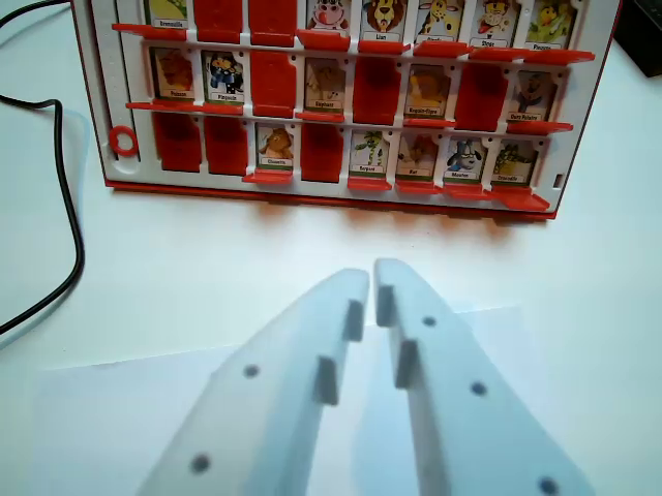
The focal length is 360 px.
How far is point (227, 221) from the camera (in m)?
0.248
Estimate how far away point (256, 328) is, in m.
0.221
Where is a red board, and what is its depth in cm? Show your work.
Position in the image: (226, 138)
Opposite edges: (226, 118), (226, 174)
Span in pixels = 174 - 118 = 56 px
True span ~ 3.6 cm
Depth = focal length * true span / span in pixels = 360 * 3.6 / 56 = 23.1 cm
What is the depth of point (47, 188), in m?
0.254
